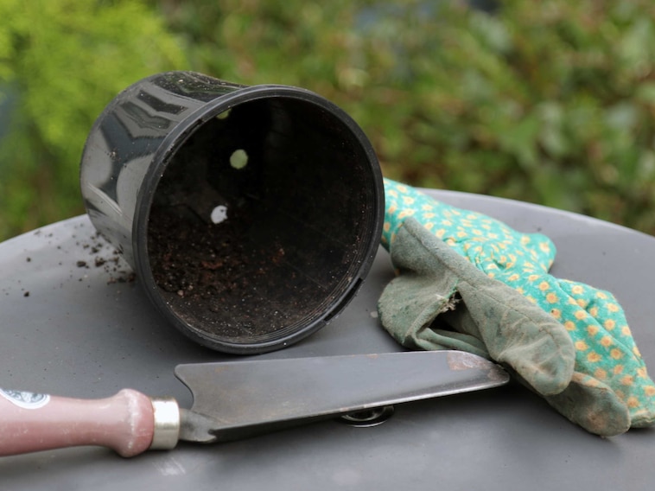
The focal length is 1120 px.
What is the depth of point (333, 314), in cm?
61.1
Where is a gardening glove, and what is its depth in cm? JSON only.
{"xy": [513, 312], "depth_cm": 55.6}
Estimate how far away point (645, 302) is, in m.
0.632
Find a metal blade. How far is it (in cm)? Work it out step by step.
Position in the image: (318, 387)
Endpoints: (183, 411), (499, 366)
Span in the image = √((499 - 183)² + (411 - 366)²) = 319 px
Real span ≈ 15.1 cm
Distance = focal length × real span / span in the image = 1120 × 15.1 / 319 = 53.0 cm
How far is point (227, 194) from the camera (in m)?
0.717
